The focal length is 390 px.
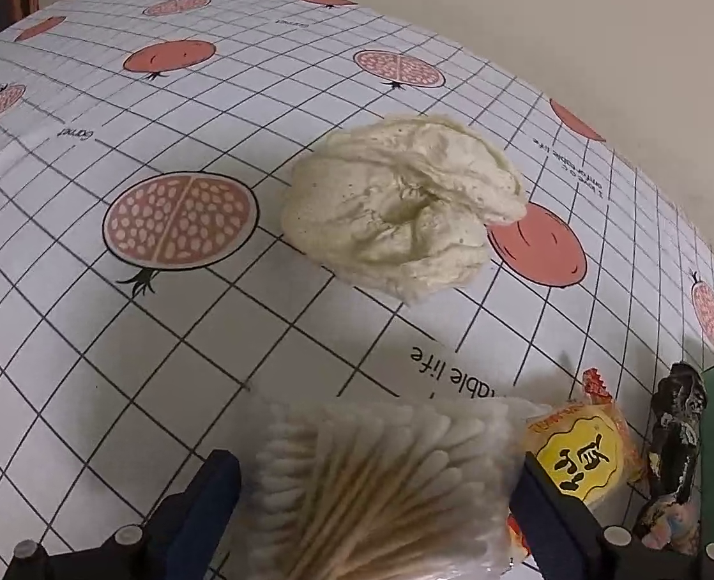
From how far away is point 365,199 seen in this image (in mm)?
150

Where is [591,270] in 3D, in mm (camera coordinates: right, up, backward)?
(141, 17, -208)

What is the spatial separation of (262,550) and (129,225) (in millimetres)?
144

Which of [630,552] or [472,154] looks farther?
[472,154]

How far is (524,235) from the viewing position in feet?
0.67

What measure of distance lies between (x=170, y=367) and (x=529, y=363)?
148 mm

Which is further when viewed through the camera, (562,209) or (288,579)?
(562,209)

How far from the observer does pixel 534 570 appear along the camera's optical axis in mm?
112

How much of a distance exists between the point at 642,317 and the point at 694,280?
13.2 cm

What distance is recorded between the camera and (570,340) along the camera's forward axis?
0.17 metres

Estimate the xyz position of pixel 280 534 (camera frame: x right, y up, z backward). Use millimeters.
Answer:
(-20, -62, -85)

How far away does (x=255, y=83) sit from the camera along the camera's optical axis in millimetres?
230

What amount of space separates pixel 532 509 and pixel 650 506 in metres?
0.09

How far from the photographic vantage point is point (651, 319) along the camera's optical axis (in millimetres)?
205

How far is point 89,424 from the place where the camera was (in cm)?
11.0

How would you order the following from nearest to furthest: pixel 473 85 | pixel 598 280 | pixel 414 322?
pixel 414 322 → pixel 598 280 → pixel 473 85

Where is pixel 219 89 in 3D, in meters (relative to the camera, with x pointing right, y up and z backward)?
(-0.088, 0.133, -0.220)

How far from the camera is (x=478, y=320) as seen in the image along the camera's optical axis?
0.546ft

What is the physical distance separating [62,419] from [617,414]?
8.68 inches

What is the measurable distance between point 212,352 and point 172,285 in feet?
0.11

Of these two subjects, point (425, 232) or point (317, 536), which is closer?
point (317, 536)

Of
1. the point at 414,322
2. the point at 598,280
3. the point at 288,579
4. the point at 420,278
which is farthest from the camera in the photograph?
the point at 598,280

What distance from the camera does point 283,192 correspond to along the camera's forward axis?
18.2cm
